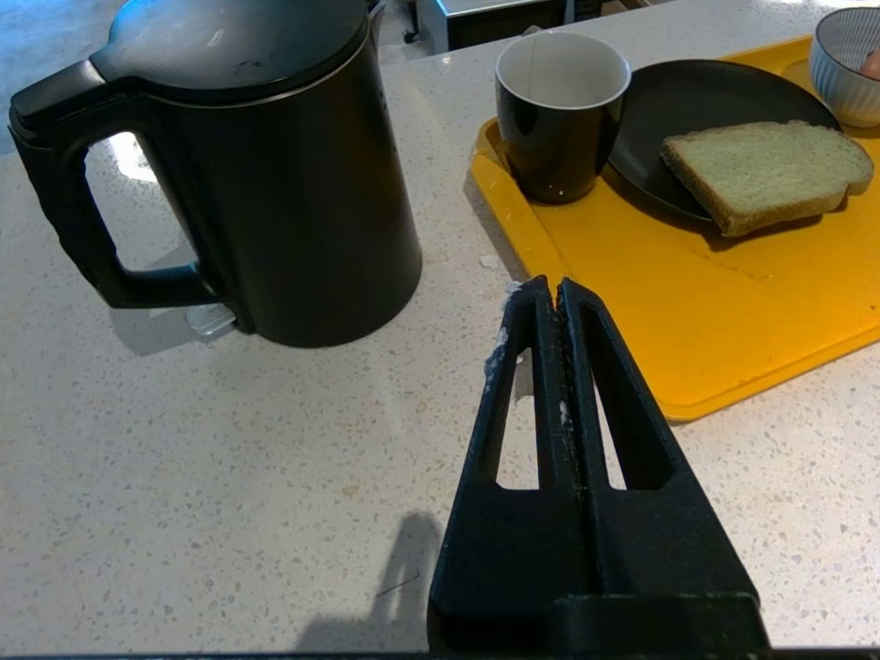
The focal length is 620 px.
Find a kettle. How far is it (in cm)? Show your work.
Pixel: (268, 160)
Opposite edges: (37, 195), (394, 140)
Apparent size = sqrt((394 - 37)**2 + (195 - 140)**2) = 361 px
Physical size ~ 16.8 cm
Distance = focal length * physical size / apparent size = 620 * 16.8 / 361 = 28.9 cm
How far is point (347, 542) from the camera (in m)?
0.330
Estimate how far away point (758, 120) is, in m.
0.522
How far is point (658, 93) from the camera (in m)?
0.535
